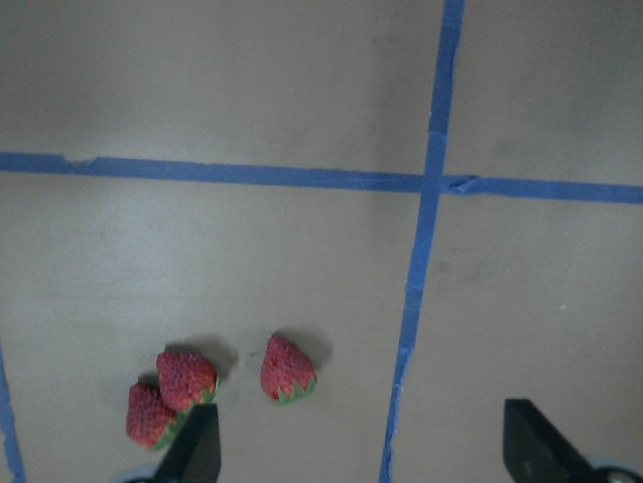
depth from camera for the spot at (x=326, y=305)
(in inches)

It's roughly 10.7 inches from the lens.

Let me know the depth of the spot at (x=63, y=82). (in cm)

Somewhere near 22.6 centimetres.

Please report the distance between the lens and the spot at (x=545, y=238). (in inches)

Looks like 10.4 inches.

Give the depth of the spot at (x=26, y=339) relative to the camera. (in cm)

27.1 centimetres or so.

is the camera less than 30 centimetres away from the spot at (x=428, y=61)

yes

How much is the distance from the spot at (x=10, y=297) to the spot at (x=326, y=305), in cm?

~17.8 centimetres

